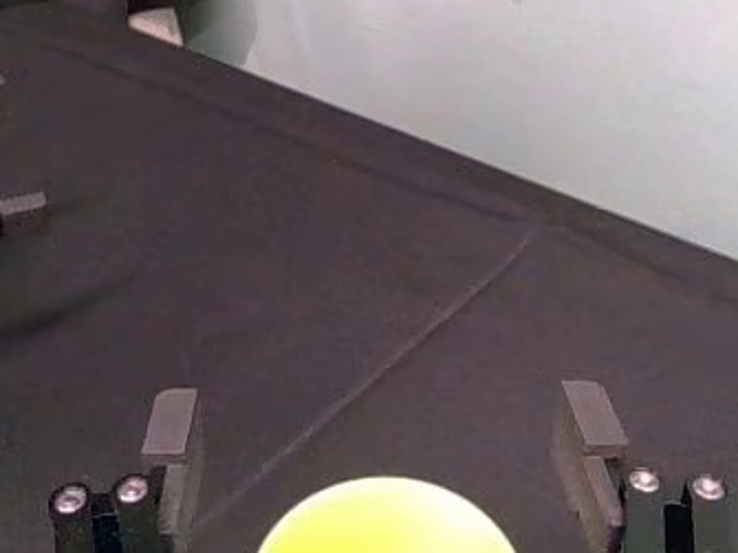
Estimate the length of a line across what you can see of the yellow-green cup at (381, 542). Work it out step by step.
True size ≈ 5.8 cm
Edges: (260, 547), (504, 537)
Apparent size = √((504 − 260)² + (547 − 537)²) = 244 px
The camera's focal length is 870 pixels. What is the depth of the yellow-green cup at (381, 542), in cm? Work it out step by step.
Distance = focal length × true size ÷ apparent size = 870 × 5.8 ÷ 244 = 20.7 cm
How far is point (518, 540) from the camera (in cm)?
30.9
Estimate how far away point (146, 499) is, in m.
0.153
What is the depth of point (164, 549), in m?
0.148
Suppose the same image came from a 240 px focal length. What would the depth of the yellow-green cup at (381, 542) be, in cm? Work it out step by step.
Distance = focal length × true size ÷ apparent size = 240 × 5.8 ÷ 244 = 5.7 cm
